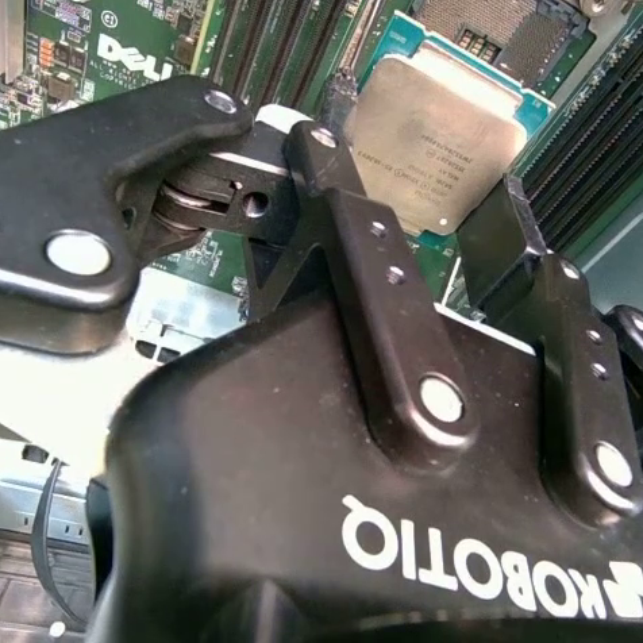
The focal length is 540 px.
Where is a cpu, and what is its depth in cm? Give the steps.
Pixel: (450, 137)
Edges: (361, 95), (498, 178)
Span in pixels = sqrt((498 - 361)**2 + (178 - 95)**2) = 160 px
Physical span ~ 3.9 cm
Depth = focal length * physical span / span in pixels = 540 * 3.9 / 160 = 13.2 cm
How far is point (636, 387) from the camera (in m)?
0.103
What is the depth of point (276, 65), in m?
0.178
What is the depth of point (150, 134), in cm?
7.9
